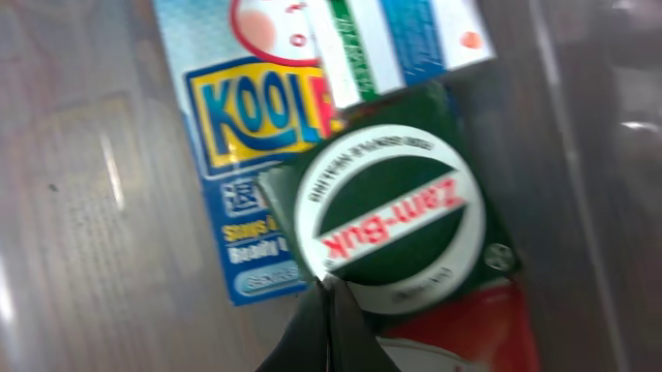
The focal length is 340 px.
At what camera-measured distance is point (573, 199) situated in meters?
0.16

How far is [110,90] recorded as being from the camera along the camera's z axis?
15.8cm

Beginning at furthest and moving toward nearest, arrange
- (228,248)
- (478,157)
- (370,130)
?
1. (478,157)
2. (228,248)
3. (370,130)

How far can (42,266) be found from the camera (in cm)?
15.9

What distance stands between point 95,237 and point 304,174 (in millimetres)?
122

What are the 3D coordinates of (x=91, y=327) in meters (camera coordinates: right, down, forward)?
(-0.113, 0.068, 0.159)

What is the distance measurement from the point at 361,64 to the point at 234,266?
82 millimetres

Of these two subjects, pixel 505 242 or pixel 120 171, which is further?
pixel 120 171

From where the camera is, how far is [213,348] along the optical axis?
16.1 cm

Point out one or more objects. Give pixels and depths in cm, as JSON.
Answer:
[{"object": "green Zam-Buk box", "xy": [393, 211], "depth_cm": 10.0}, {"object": "blue KOOL pack", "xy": [243, 114], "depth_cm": 11.9}]

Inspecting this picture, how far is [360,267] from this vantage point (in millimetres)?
99

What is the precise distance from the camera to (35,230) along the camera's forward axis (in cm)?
15.8

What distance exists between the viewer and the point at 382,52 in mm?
102

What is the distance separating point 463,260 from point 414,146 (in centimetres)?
3.7

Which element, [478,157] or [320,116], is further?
[478,157]

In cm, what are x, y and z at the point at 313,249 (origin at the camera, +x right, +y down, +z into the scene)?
(-0.4, 1.9, 10.0)

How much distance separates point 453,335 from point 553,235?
0.303 ft

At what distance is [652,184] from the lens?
16.2 cm
